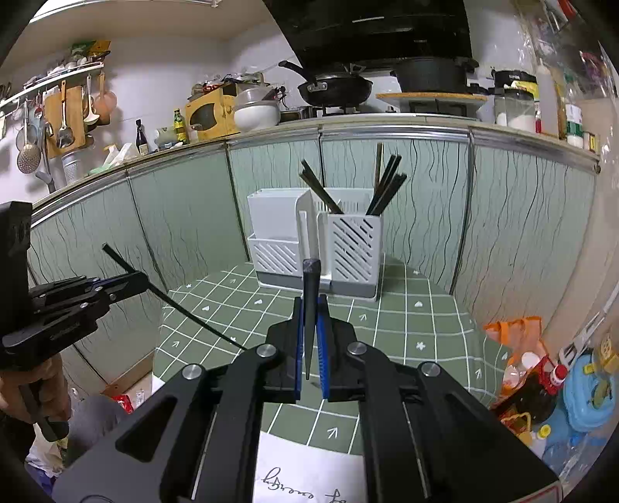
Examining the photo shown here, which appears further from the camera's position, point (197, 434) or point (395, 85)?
point (395, 85)

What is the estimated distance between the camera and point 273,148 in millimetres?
793

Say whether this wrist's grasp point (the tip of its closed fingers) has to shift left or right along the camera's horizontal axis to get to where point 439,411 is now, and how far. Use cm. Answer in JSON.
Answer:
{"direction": "right", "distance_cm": 3.3}

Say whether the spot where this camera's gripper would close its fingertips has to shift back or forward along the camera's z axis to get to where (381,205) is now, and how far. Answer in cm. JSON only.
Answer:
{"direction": "forward", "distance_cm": 18.7}

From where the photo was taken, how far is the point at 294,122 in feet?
2.341

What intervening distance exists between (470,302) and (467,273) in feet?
0.364

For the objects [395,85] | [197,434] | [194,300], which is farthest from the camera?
[395,85]

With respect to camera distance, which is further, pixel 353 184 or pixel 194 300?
pixel 353 184

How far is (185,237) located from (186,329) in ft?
1.847

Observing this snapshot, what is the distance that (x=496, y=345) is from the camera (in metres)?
0.274

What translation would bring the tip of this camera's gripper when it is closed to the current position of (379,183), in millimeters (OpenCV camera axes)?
(101, -125, 186)

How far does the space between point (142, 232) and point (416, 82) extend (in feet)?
3.579

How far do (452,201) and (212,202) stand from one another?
87.2 cm

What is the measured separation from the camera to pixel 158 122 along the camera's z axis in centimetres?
105.1

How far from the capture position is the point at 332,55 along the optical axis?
0.920 meters

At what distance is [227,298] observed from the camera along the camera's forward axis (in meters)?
0.457

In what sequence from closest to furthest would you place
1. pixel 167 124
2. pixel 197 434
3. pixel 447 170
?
pixel 197 434, pixel 447 170, pixel 167 124

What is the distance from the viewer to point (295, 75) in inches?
45.56

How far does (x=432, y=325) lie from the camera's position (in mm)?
335

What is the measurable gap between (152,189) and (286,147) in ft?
1.616

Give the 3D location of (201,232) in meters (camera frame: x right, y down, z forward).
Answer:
(-0.430, -0.060, 0.906)

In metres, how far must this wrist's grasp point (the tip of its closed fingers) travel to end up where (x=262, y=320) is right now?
0.287

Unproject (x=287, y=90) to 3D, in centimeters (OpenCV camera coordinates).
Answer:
(-11.9, -96.2, 123.2)

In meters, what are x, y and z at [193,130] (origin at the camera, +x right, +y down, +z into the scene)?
(-0.646, -0.661, 1.124)

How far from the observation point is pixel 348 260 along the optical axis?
1.260 ft

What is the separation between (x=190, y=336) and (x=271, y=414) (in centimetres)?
21.2

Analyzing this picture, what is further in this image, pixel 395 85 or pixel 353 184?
pixel 395 85
